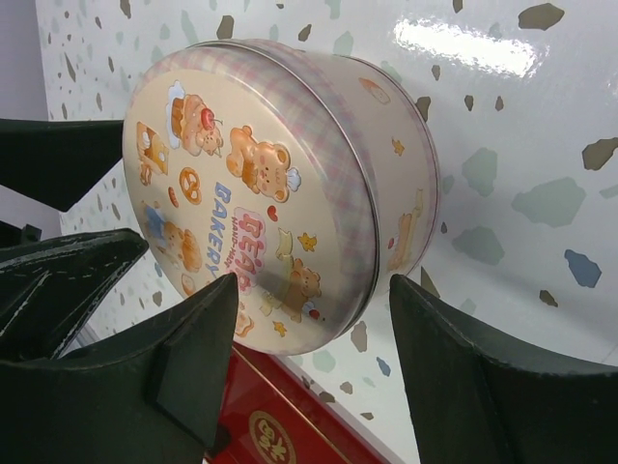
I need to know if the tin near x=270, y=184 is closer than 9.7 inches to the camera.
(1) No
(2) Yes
(2) Yes
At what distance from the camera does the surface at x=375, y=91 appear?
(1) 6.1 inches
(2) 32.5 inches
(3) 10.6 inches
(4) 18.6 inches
(1) 6.1 inches
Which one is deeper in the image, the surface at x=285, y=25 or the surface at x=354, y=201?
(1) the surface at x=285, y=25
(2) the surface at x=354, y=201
(1) the surface at x=285, y=25
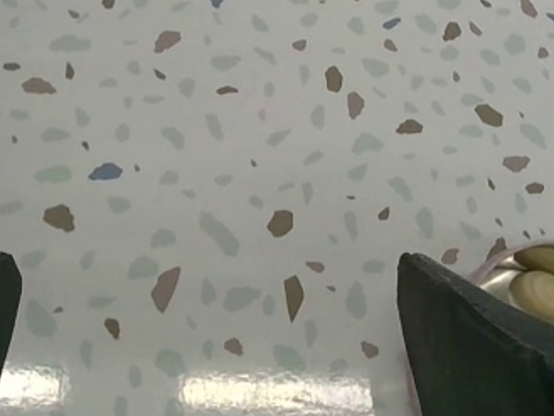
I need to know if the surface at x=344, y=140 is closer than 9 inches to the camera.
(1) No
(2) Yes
(1) No
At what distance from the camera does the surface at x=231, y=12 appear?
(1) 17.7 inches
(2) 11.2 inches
(1) 17.7 inches
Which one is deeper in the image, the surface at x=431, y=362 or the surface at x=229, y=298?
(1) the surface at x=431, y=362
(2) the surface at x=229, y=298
(2) the surface at x=229, y=298
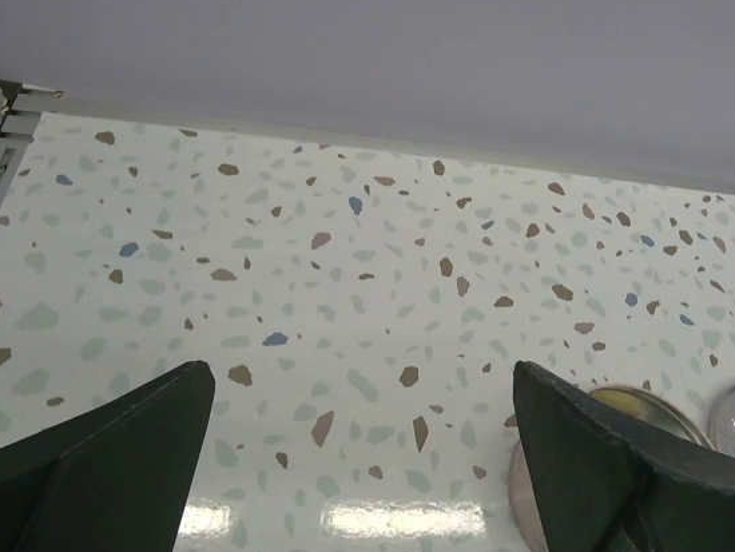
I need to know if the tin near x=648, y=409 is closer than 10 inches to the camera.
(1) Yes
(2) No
(2) No
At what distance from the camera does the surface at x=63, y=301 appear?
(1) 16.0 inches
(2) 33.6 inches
(1) 16.0 inches
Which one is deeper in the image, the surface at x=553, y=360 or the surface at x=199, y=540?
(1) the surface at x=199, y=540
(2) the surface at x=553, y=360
(2) the surface at x=553, y=360
